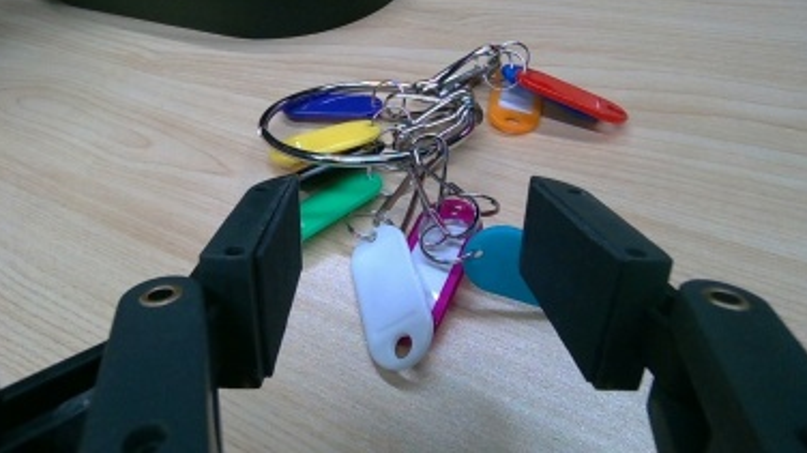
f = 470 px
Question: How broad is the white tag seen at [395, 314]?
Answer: The white tag seen at [395, 314] has a width of 0.020 m.

